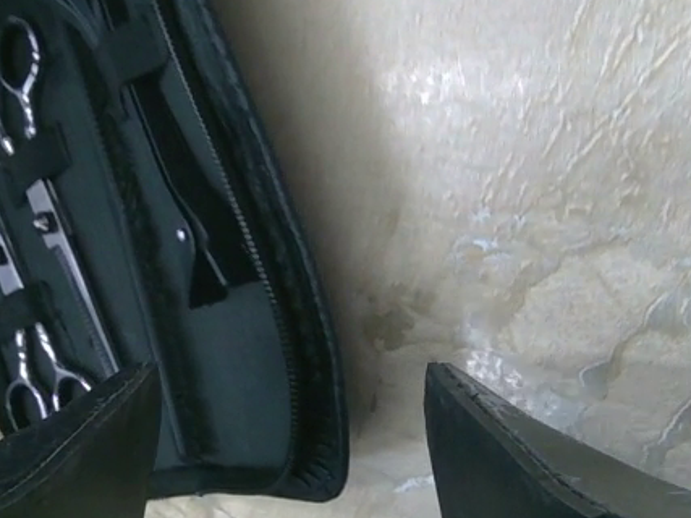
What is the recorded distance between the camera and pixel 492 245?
17.4cm

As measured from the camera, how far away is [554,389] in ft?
0.562

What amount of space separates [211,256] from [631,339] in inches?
4.28

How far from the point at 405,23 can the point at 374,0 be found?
0.036 ft

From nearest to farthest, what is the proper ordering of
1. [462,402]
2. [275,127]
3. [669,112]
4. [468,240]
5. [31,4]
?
[462,402] < [669,112] < [468,240] < [275,127] < [31,4]

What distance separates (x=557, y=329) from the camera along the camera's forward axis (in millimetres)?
169

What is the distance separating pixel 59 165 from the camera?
0.243 meters

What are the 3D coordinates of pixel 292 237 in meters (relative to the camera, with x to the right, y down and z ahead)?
(-0.013, -0.005, 0.165)

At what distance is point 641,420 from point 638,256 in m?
0.037

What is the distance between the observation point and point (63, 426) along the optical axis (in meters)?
0.099

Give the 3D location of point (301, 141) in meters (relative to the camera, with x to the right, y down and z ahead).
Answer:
(-0.013, -0.033, 0.198)

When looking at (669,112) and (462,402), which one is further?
(669,112)

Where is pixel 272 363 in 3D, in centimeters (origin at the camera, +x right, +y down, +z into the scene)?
(-2.0, 2.7, 18.5)

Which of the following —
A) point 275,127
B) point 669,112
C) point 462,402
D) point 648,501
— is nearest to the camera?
point 648,501

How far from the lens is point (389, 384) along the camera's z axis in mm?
196

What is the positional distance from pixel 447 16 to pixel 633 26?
0.139ft

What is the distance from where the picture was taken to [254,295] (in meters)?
0.187

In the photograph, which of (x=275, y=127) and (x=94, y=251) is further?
(x=94, y=251)

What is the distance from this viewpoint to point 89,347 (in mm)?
251

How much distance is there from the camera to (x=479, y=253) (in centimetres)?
17.6

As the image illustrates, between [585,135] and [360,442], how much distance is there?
0.104 meters

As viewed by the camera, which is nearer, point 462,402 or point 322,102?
point 462,402

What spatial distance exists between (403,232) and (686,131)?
69 mm
